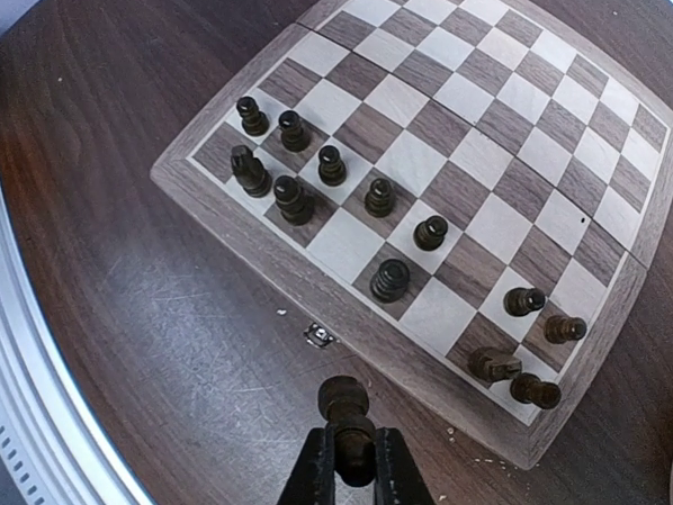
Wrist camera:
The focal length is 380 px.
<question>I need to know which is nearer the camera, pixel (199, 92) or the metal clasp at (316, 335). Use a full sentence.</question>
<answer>Of pixel (199, 92) and the metal clasp at (316, 335), nearest the camera position is the metal clasp at (316, 335).</answer>
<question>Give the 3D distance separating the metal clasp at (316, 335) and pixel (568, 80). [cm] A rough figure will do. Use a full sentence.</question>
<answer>From the metal clasp at (316, 335) to pixel (568, 80) it is 24 centimetres.</answer>
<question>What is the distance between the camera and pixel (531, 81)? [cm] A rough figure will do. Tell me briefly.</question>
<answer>In camera coordinates, pixel (531, 81) has a depth of 21 centimetres.</answer>
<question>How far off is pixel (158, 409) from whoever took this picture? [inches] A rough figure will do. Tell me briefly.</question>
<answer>From the lens, pixel (158, 409) is about 8 inches away.</answer>
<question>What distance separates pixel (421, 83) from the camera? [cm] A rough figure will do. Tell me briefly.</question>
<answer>The camera is separated from pixel (421, 83) by 22 centimetres.</answer>
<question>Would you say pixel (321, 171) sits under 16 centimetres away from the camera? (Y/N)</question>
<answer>N</answer>
